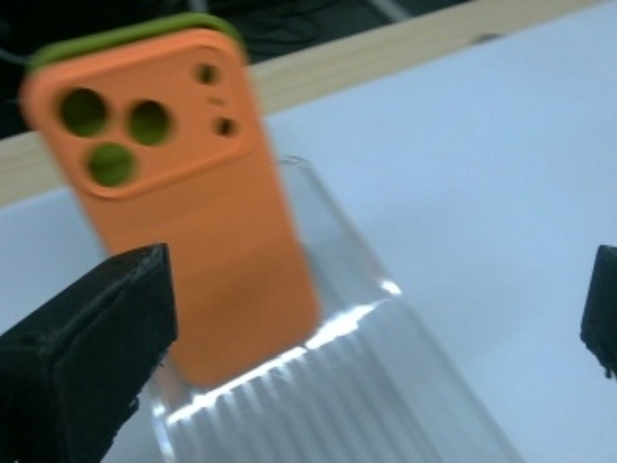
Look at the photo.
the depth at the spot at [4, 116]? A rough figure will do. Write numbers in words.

One hundred ten centimetres.

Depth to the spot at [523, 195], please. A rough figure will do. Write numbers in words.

Twenty-eight centimetres.

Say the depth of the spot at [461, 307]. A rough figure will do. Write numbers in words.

Twenty-four centimetres.

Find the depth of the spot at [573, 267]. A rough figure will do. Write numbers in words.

Twenty-five centimetres.

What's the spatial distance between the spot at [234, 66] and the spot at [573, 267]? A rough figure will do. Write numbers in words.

Twenty-three centimetres.

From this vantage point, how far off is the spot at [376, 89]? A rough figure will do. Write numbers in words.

Thirty-five centimetres.

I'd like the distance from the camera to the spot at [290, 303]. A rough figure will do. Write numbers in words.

Twenty-one centimetres.

